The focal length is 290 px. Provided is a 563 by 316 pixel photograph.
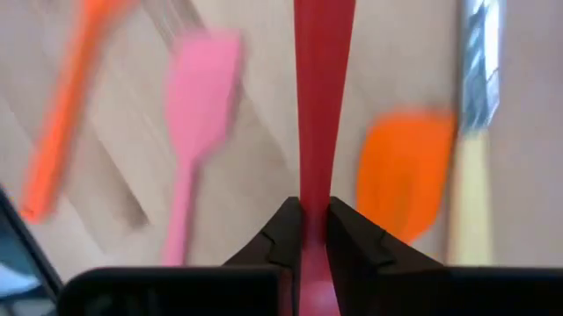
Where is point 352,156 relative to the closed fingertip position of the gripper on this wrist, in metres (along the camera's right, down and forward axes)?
(0.024, -0.020, 0.034)

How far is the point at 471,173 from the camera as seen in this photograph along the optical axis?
0.126 m

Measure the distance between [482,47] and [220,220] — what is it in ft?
0.508

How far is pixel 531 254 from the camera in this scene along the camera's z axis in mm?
131

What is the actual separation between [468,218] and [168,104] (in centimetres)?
16.5

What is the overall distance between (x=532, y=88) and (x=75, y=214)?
0.269m

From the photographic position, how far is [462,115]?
0.128 metres

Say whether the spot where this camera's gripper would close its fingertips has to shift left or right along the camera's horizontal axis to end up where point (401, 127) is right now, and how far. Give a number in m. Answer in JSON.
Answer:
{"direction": "right", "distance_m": 0.045}

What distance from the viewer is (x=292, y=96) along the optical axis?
146mm

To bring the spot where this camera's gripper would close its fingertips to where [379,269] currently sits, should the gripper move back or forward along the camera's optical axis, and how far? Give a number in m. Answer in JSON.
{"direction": "back", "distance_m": 0.052}

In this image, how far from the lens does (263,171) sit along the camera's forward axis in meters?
0.156

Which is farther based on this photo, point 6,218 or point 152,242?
point 6,218

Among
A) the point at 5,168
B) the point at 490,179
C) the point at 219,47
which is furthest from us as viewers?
the point at 5,168

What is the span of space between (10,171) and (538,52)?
318 mm

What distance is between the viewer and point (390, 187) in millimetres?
138

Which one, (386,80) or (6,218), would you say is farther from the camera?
(6,218)

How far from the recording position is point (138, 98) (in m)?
0.168

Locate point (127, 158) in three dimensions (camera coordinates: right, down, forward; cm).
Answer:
(-9.8, -0.1, 17.7)

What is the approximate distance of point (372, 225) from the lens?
0.262ft

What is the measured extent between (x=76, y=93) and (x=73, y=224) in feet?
0.295

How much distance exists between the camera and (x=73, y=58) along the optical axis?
17.4cm

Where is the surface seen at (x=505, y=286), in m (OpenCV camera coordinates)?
(0.027, 0.016, 0.035)

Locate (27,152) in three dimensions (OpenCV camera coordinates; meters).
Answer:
(-0.177, -0.006, 0.195)

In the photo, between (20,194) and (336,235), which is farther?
(20,194)

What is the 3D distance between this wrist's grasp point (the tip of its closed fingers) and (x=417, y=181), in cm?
6.0

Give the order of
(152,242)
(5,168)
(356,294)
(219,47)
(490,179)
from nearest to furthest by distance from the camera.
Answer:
(356,294), (490,179), (219,47), (152,242), (5,168)

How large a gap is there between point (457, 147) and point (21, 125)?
267 millimetres
